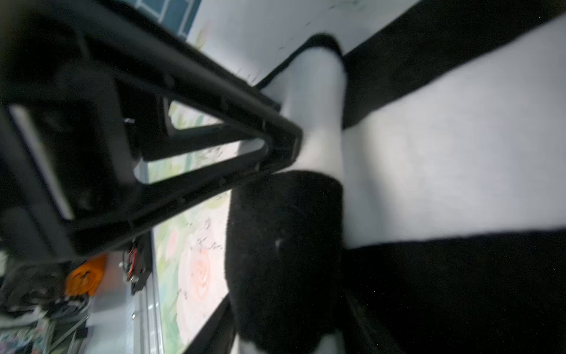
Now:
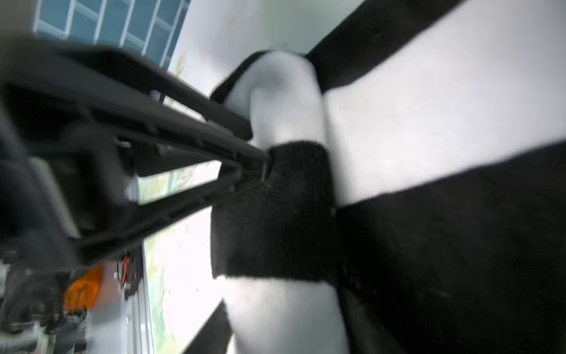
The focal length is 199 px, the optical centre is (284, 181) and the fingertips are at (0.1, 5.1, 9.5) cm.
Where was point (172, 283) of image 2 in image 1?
[188, 284]
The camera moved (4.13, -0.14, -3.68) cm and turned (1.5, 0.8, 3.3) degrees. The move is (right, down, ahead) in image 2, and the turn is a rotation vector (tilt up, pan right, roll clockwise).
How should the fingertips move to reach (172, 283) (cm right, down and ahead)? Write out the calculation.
Match in image 1: (188, 284)
Lens distortion: small
With the camera's turn undone = (188, 284) rotated by (-1.5, -0.8, -3.3) degrees = (190, 297)
Parallax in x = 190 - 172 = 18 px
Pixels from centre = 190 - 284 = -94 px
Depth = (focal length * move right - pixels from centre * move ahead) / parallax = (199 * 4.13 - (-94) * (-3.68)) / 18 = (821.87 - 345.92) / 18 = 475.95 / 18 = 26.4 cm
Right of the camera ~ -15.0 cm
Down from the camera ~ 12.6 cm
Offset = (right, down, depth) - fingertips = (-15.0, 12.6, 26.4) - (0.1, 5.1, 9.5) = (-15.1, 7.5, 16.9) cm
Is that point where the fingertips would close? no
